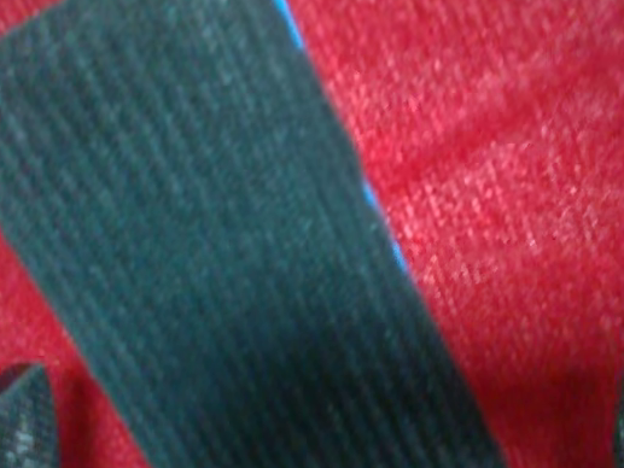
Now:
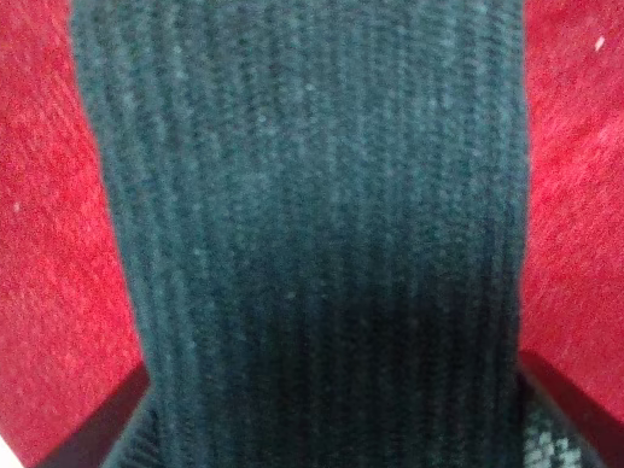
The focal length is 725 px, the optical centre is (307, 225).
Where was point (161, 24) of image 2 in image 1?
moved
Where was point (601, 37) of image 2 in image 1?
out of view
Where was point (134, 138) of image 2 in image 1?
moved
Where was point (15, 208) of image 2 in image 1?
out of view
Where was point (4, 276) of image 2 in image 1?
out of view
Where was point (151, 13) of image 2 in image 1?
moved
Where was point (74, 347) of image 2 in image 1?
hidden
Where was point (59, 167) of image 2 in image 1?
hidden
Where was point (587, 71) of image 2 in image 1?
out of view
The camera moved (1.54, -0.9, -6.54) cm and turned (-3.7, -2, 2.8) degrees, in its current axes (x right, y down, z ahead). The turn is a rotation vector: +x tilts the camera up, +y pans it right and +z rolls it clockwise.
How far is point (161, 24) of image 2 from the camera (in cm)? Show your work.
In image 1: it moved, so can't triangulate
Estimated depth ≈ 7.9 cm
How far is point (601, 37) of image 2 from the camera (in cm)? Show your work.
In image 1: out of view, so can't triangulate
Estimated depth ≈ 17.9 cm
